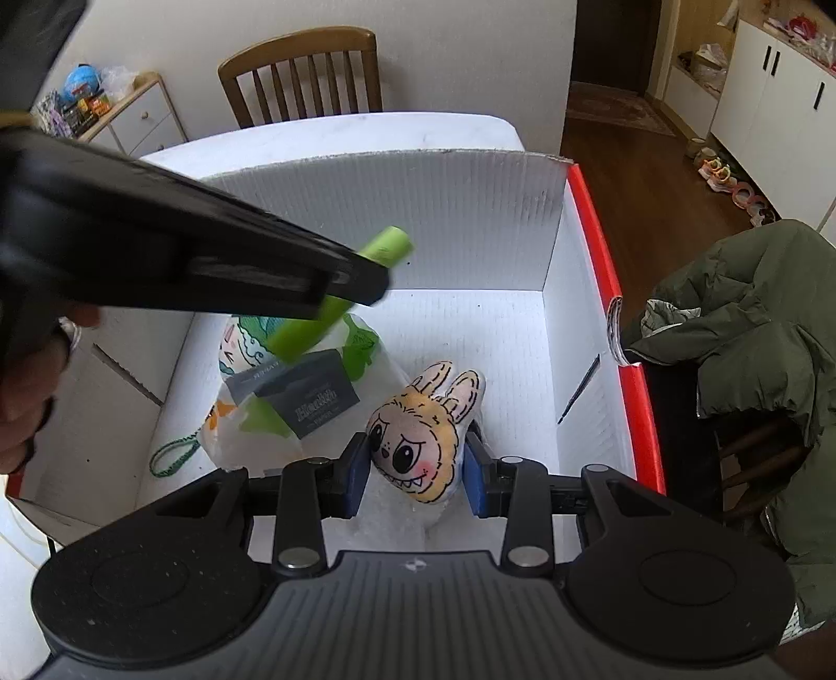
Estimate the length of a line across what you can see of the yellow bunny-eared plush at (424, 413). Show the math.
Physical size ≈ 5.1 cm
Edges: (403, 492), (438, 362)
Apparent size = sqrt((438 - 403)^2 + (492 - 362)^2) = 135 px
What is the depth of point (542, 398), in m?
0.23
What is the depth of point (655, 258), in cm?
126.4
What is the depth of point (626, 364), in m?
0.12
